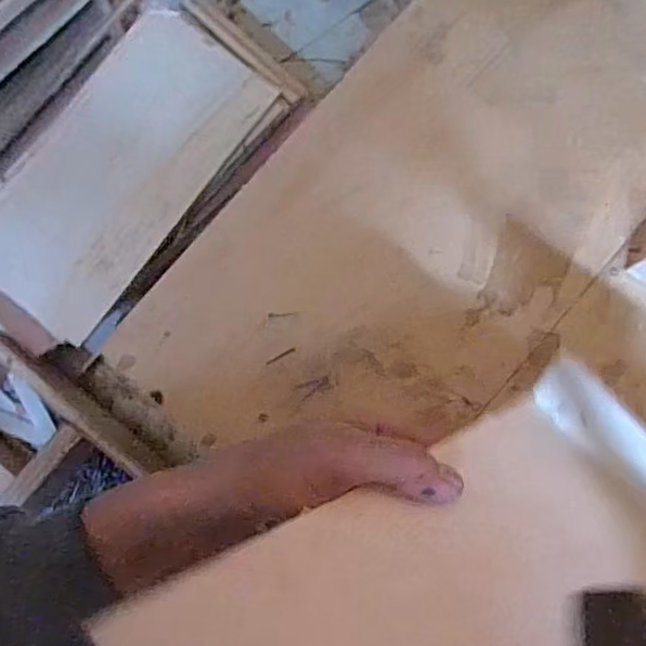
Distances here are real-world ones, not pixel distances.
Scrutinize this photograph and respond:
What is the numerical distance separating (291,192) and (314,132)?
45 millimetres

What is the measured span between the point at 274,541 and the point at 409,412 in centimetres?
18.8

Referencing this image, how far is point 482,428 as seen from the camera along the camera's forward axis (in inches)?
10.89

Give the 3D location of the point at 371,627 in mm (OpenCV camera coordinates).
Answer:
(16, 102, 199)

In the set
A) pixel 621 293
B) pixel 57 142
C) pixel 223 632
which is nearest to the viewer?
pixel 223 632

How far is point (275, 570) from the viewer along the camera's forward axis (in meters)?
0.207

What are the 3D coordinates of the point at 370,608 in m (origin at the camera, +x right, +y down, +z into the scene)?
(0.016, 0.098, 0.204)

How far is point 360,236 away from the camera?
0.412 meters

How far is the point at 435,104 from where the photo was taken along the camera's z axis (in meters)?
0.423

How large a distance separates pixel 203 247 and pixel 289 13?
0.298 m

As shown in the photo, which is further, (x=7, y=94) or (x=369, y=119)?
(x=7, y=94)

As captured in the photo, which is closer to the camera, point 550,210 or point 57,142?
point 550,210

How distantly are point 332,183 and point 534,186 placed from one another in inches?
5.27

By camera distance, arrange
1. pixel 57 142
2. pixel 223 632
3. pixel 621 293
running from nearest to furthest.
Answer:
pixel 223 632, pixel 621 293, pixel 57 142

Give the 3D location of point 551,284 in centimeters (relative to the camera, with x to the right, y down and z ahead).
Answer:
(14.9, -2.5, 39.6)

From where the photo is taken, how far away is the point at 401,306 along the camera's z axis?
0.401 m

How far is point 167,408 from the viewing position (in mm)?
401

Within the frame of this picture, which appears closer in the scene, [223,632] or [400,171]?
[223,632]

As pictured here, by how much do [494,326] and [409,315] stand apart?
56mm

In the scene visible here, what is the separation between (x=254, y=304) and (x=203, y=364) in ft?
0.167

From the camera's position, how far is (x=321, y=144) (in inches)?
16.71

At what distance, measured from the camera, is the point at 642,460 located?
25.8 centimetres

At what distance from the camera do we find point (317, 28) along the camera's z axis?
58.9 centimetres
